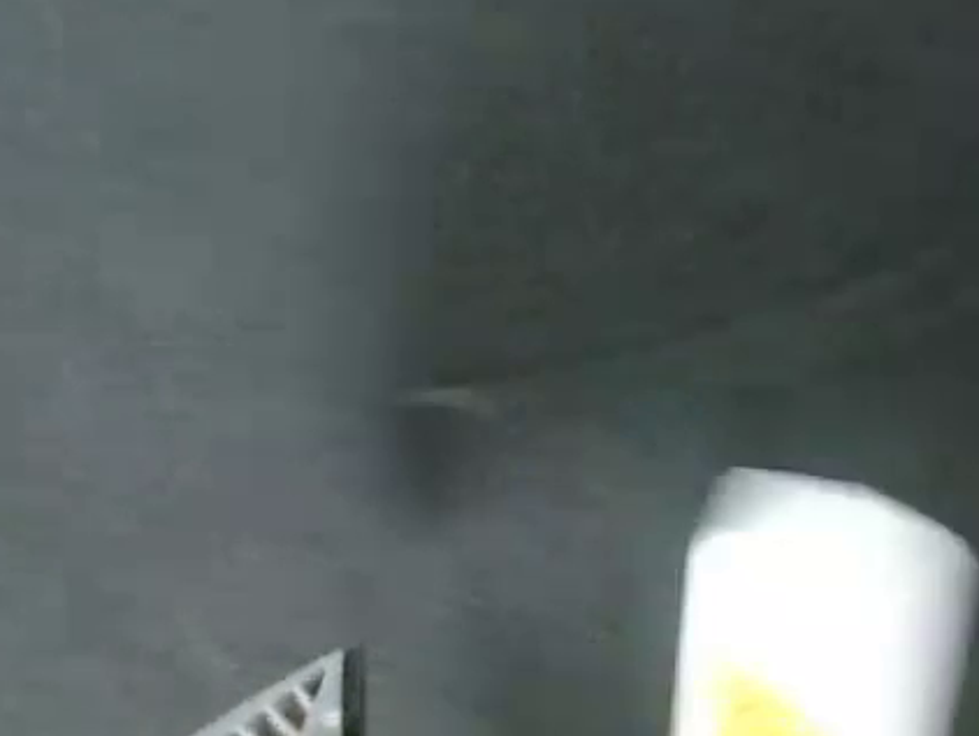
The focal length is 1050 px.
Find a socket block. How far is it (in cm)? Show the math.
Location: (840, 600)
Edges: (679, 668), (957, 705)
Size in the image = √((957 - 679)² + (705 - 668)²) = 280 px
Actual size ≈ 3.6 cm
Depth = focal length × actual size / size in the image = 1050 × 3.6 / 280 = 13.5 cm
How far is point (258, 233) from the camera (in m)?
0.114
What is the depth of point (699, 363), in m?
0.119
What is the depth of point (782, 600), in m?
0.124
